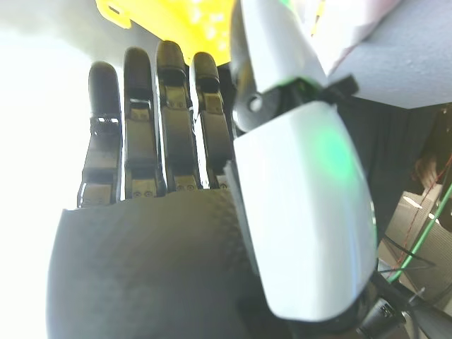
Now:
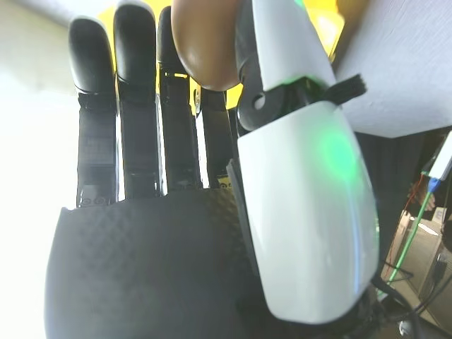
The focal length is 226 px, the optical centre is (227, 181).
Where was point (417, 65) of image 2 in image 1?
out of view
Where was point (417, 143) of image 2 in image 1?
[428, 117]
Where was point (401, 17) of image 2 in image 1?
out of view
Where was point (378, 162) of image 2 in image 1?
[386, 136]
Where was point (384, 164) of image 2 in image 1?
[392, 139]
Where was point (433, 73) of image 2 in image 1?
out of view
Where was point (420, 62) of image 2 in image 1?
out of view
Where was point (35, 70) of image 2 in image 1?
out of view
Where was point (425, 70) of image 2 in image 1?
out of view
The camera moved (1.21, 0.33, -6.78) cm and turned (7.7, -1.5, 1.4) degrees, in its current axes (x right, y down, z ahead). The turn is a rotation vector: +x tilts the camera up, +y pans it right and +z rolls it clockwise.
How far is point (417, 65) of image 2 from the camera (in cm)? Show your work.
Same point in image 1: out of view, so can't triangulate
Depth ≈ 21.4 cm
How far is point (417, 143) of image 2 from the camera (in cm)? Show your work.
Same point in image 1: (428, 117)
Lens distortion: too large to triangulate
Depth ≈ 99.9 cm
